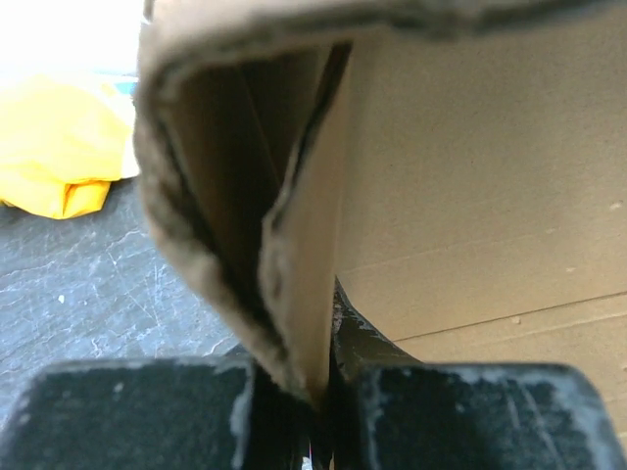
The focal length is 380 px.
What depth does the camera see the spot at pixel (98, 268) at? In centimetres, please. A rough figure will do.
approximately 45 centimetres

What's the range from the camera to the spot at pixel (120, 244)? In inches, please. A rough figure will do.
approximately 18 inches

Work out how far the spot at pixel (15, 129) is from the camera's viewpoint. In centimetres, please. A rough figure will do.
approximately 45 centimetres

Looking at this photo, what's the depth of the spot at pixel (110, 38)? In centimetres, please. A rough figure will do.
approximately 53 centimetres

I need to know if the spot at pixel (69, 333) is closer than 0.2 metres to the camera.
nope

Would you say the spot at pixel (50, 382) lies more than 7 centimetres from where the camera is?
nope

